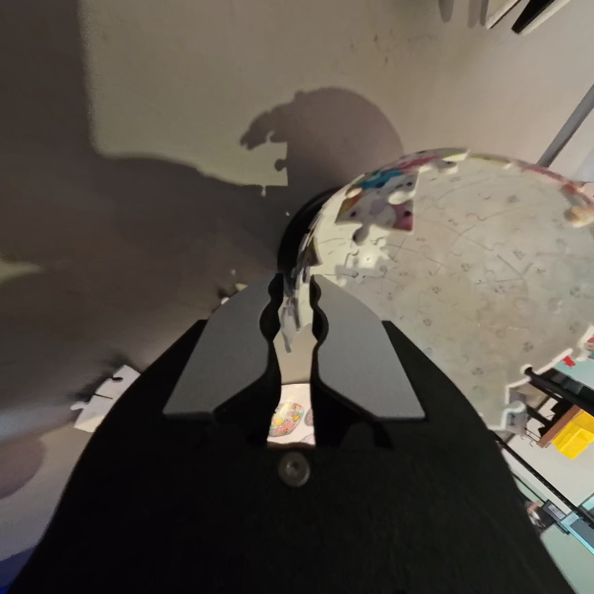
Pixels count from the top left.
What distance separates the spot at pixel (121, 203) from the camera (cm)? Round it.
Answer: 11 cm
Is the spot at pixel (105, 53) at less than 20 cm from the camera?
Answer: yes
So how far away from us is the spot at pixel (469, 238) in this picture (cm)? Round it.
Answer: 12 cm
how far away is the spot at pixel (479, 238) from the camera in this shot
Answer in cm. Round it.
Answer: 12 cm
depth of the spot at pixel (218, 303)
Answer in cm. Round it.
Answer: 16 cm
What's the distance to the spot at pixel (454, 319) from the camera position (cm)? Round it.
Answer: 15 cm
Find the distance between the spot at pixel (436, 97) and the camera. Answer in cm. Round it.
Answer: 15 cm
